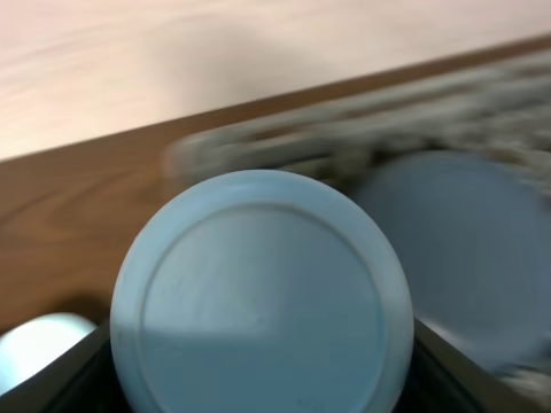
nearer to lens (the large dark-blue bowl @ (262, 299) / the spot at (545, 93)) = The large dark-blue bowl @ (262, 299).
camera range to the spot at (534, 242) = 30.3 centimetres.
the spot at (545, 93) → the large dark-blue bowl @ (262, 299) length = 50.2 centimetres.
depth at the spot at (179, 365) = 6.9 centimetres.
